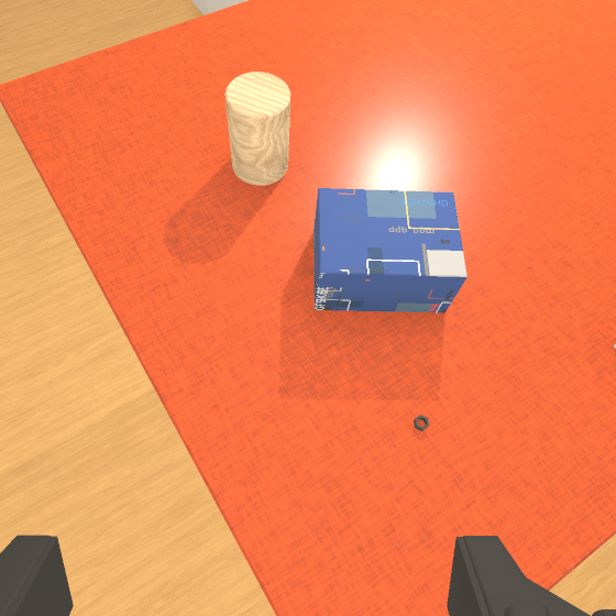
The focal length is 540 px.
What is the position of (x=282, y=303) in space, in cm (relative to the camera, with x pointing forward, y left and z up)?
(43.7, 2.1, 0.4)

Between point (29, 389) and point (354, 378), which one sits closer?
point (354, 378)

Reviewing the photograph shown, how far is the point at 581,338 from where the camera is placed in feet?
1.43

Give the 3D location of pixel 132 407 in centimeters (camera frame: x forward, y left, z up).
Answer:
(126.9, 40.9, -23.2)

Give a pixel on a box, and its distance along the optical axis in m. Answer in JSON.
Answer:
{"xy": [386, 251], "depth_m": 0.395}

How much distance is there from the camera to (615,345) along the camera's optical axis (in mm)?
432

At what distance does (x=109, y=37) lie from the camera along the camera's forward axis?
6.048 ft

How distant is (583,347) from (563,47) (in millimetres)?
365

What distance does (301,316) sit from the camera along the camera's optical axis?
432mm

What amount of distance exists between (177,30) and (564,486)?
564 millimetres

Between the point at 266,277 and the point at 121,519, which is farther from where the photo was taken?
the point at 121,519

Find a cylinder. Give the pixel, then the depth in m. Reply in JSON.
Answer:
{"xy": [259, 127], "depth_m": 0.427}

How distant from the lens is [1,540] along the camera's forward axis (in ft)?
3.70

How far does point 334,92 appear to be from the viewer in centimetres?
55.0

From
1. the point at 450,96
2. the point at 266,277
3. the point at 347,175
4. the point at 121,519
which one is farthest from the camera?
the point at 121,519

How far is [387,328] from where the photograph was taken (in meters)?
0.43

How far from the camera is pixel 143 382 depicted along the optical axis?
1.30m

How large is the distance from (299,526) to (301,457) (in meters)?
0.04

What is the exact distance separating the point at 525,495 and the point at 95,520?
103.3 centimetres

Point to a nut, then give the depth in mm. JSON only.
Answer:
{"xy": [422, 418], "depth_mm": 396}
